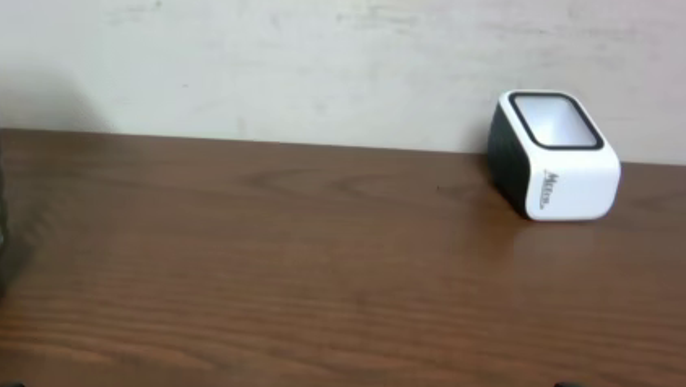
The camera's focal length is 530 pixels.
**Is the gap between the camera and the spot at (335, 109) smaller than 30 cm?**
no

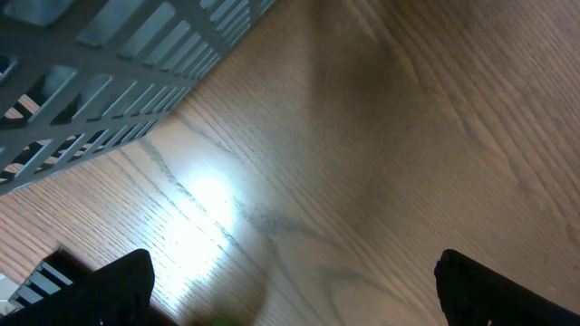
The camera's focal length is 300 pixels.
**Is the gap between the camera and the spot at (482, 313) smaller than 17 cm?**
yes

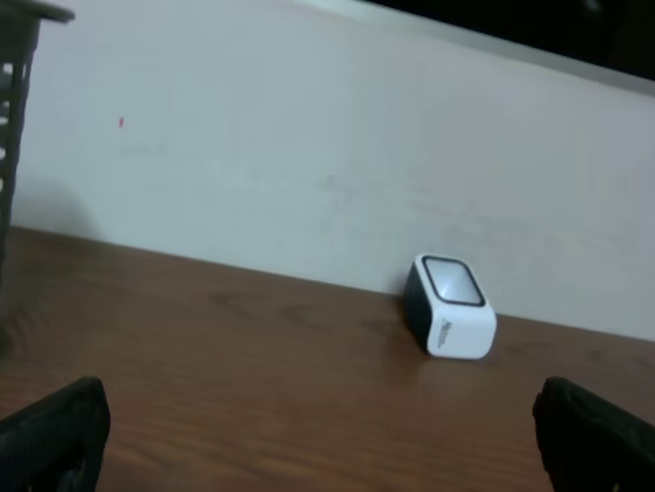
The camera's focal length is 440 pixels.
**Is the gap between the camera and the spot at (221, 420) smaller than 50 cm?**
yes

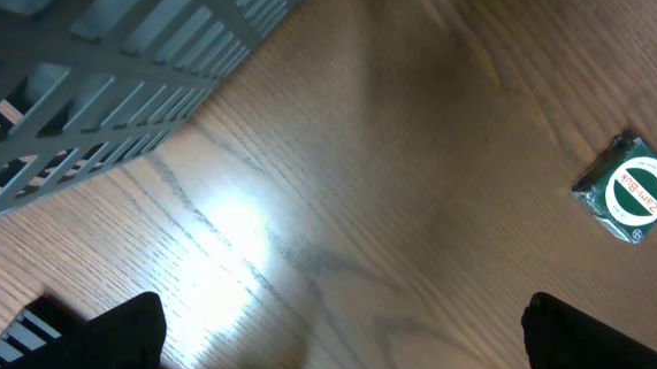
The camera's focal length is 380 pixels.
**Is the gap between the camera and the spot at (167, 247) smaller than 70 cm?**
yes

